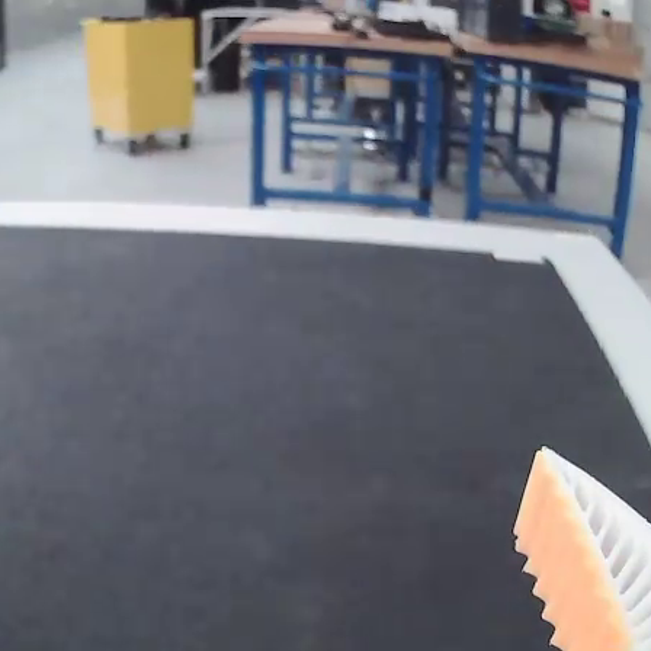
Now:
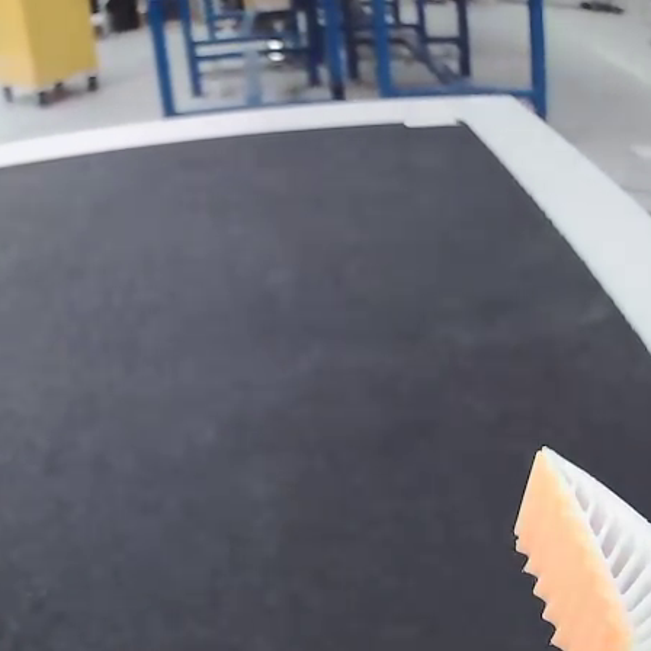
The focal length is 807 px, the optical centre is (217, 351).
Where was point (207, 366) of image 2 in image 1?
[268, 485]
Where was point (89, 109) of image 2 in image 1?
[178, 168]
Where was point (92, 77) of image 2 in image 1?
[185, 134]
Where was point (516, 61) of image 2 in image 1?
[601, 184]
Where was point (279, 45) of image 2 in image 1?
[374, 135]
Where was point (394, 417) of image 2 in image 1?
[439, 566]
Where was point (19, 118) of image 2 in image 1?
[107, 165]
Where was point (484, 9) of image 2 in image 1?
[577, 125]
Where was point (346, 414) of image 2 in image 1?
[394, 556]
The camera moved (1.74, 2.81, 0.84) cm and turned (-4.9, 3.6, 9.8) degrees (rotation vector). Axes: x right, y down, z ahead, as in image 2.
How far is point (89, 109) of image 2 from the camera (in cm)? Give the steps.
Match in image 1: (178, 168)
Lens distortion: too large to triangulate
Estimated depth ~ 399.1 cm
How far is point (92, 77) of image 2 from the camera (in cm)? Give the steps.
Match in image 1: (185, 134)
Lens distortion: too large to triangulate
Estimated depth ~ 444.5 cm
